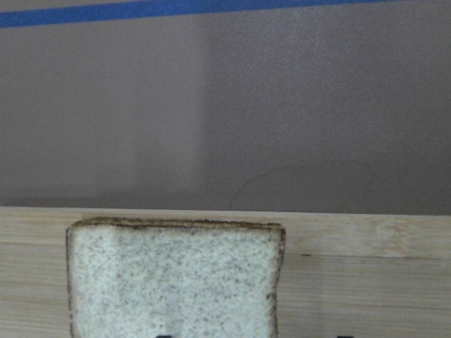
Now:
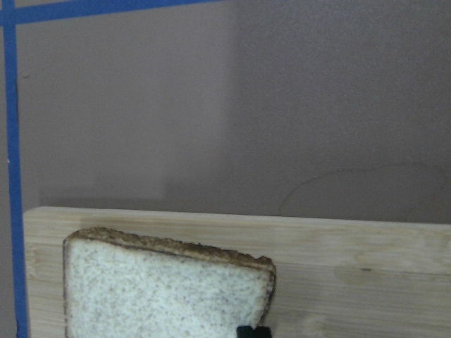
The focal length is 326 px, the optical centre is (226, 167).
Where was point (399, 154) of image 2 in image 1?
[334, 152]
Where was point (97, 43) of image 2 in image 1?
[61, 49]
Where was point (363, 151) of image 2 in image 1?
[303, 150]
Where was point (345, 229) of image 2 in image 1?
[287, 218]
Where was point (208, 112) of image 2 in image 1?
[165, 114]
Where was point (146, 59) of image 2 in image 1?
[108, 65]
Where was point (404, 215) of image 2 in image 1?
[340, 207]
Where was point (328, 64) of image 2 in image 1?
[272, 73]
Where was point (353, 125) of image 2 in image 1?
[294, 127]
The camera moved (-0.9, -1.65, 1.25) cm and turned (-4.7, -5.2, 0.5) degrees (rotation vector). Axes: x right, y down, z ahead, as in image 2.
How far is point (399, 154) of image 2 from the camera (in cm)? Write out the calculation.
Match in image 1: (334, 152)
Lens distortion: small
With the camera's turn undone = (334, 152) rotated by (4.7, 5.2, -0.5) degrees = (369, 123)
Shift in y = 123 - 154 = -31 px
Pixels from centre = 123 - 167 = -44 px
Depth = (focal length × move down - pixels from centre × move ahead) / shift = (326 × (-1.65) - (-44) × 1.25) / (-31) = (-537.9 - (-55)) / (-31) = -482.9 / (-31) = 15.6 cm
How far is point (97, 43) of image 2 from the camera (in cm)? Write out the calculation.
Match in image 1: (61, 49)
Lens distortion: small
With the camera's turn undone = (61, 49) rotated by (4.7, 5.2, -0.5) degrees = (91, 25)
Shift in y = 25 - 43 = -18 px
Pixels from centre = 25 - 167 = -142 px
Depth = (focal length × move down - pixels from centre × move ahead) / shift = (326 × (-1.65) - (-142) × 1.25) / (-18) = (-537.9 - (-177.5)) / (-18) = -360.4 / (-18) = 20.0 cm
